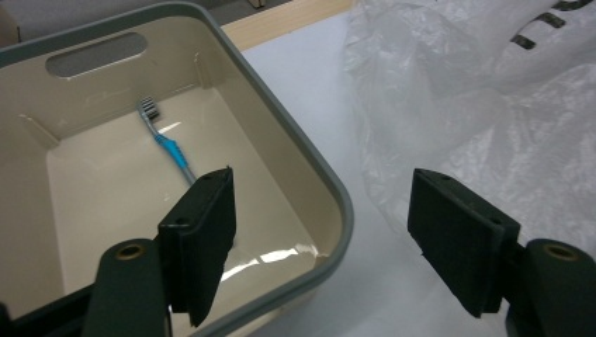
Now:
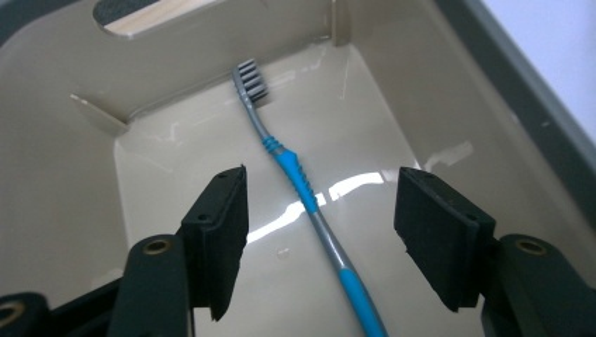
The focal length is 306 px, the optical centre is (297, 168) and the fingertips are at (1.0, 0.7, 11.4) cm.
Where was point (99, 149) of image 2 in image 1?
[36, 158]
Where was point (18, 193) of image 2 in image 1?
out of view
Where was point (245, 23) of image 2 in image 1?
[143, 73]
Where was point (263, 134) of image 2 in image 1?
[155, 133]
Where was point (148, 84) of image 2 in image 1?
[78, 111]
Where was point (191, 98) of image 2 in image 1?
[109, 123]
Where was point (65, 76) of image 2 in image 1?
[18, 101]
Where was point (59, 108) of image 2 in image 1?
[9, 124]
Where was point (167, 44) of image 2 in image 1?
[93, 85]
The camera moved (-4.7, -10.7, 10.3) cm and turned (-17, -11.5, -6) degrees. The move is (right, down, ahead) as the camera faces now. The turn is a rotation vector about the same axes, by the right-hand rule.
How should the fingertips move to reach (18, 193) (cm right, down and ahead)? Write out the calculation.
In image 1: out of view, so can't triangulate
Depth by eye: about 12.8 cm
Right of the camera = (x - centre x) * depth / focal length = (18 - 297) * 12.8 / 306 = -11.7 cm
Down from the camera = (y - centre y) * depth / focal length = (193 - 168) * 12.8 / 306 = 1.0 cm
From the fingertips = (right, down, depth) - fingertips = (-11.7, 1.0, 12.8) - (1.0, 0.7, 11.4) = (-12.7, 0.3, 1.4) cm
Would the fingertips close on that exact spot? no
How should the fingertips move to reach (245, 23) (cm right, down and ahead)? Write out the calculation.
In image 1: (143, 73)
Lens distortion: small
Without the rotation = (143, 73) rotated by (17, 11.5, 6) degrees = (213, -42)
Shift in y = -42 - 23 = -65 px
Pixels from centre = -42 - 168 = -210 px
Depth = (focal length * move down - pixels from centre * move ahead) / shift = (306 * (-10.7) - (-210) * 10.3) / (-65) = (-3274.2 - (-2163)) / (-65) = -1111.2 / (-65) = 17.1 cm
Right of the camera = (x - centre x) * depth / focal length = (245 - 297) * 17.1 / 306 = -2.9 cm
Down from the camera = (y - centre y) * depth / focal length = (23 - 168) * 17.1 / 306 = -8.1 cm
From the fingertips = (right, down, depth) - fingertips = (-2.9, -8.1, 17.1) - (1.0, 0.7, 11.4) = (-3.9, -8.8, 5.7) cm
Would the fingertips close on that exact spot? no
